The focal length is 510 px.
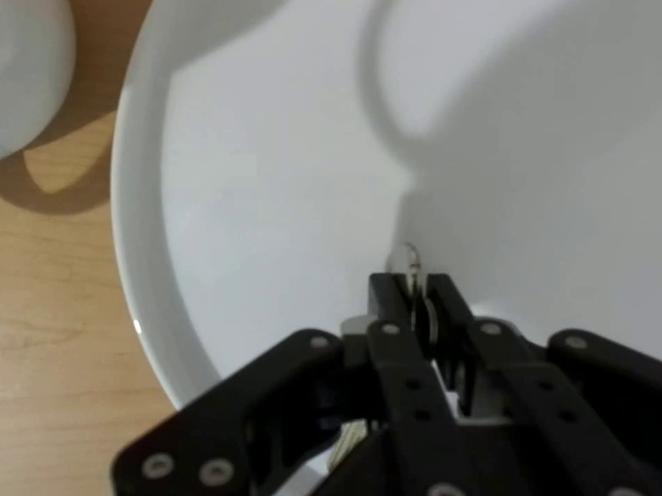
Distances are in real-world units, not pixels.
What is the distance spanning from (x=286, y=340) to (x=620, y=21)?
6.08 inches

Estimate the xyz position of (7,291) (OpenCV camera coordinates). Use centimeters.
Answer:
(-10.7, 1.4, 16.6)

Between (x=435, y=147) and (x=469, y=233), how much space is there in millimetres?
32

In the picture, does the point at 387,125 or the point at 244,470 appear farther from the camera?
the point at 387,125

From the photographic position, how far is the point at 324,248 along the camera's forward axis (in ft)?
0.565

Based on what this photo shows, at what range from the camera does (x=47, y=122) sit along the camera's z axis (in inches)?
6.14

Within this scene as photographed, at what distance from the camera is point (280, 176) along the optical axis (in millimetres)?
167

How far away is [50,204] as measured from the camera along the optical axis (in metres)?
0.165

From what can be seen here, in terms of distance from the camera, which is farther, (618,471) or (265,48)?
(265,48)

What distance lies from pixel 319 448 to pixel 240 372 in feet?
0.095

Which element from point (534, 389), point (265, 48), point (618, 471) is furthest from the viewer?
point (265, 48)

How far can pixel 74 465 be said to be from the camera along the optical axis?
175 millimetres

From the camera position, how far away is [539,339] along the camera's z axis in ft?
0.605

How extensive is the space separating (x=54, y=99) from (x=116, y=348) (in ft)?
0.271

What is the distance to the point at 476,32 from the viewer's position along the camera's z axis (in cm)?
16.7

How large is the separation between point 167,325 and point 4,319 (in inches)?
2.15

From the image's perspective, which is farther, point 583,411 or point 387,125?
point 387,125

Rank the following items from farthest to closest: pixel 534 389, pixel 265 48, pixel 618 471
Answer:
pixel 265 48, pixel 534 389, pixel 618 471

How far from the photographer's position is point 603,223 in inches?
7.12

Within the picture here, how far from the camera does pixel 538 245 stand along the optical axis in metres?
0.180

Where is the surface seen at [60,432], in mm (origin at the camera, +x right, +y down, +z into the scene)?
(-93, 64, 173)

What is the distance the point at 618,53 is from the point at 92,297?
0.196 metres

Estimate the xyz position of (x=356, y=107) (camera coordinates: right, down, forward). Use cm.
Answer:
(0.8, -4.6, 16.7)
